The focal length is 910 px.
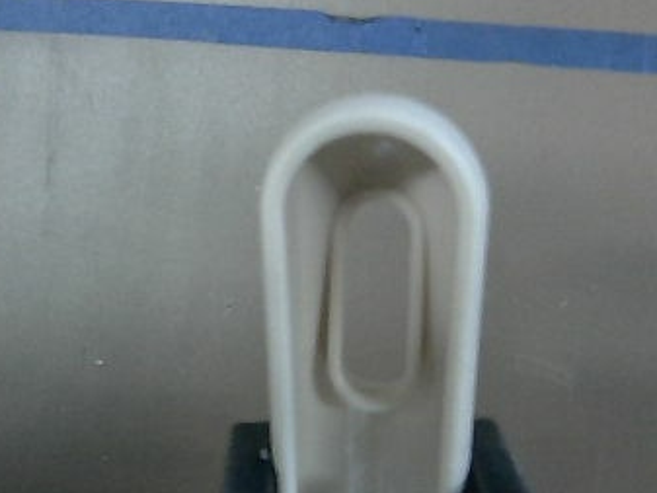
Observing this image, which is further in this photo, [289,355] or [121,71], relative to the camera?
[121,71]

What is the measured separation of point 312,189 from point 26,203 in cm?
14.0

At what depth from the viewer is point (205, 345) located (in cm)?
24.2

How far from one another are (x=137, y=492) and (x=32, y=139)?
0.326 ft

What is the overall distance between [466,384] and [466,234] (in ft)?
0.082

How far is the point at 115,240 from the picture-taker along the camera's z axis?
0.795 ft

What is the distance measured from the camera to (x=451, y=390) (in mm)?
131

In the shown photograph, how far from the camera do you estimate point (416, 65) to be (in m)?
0.234

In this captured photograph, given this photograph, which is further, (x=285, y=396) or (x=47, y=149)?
(x=47, y=149)

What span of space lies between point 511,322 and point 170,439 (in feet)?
0.312

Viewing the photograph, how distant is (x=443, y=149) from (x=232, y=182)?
0.107 m

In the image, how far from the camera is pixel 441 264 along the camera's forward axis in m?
0.151

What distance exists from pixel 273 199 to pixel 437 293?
42mm

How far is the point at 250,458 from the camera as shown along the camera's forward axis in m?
0.140

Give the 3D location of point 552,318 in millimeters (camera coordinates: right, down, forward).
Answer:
(57, 18, 234)

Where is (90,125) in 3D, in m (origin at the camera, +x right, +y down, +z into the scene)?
(-0.063, -0.032, 0.242)

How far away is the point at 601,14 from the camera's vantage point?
0.229 metres

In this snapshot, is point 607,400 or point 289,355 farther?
point 607,400

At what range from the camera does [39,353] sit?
0.806 feet

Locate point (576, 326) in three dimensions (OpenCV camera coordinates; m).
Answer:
(0.063, 0.020, 0.233)

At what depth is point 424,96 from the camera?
23.4 cm
